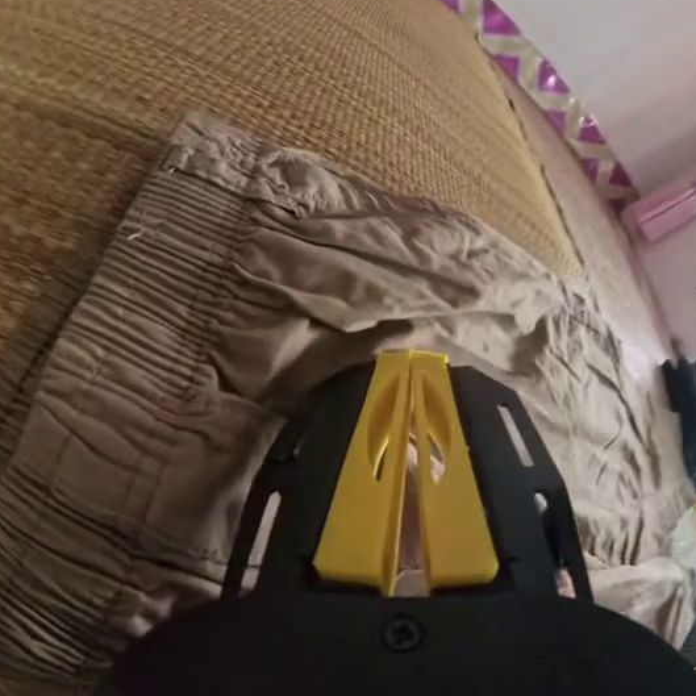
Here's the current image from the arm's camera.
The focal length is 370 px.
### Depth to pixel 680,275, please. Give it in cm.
265.9

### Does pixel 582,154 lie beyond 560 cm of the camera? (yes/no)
No

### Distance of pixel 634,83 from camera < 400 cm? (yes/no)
Yes

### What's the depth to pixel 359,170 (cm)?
45.8

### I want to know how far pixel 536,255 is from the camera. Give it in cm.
70.7

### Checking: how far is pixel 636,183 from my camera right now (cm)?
301.5

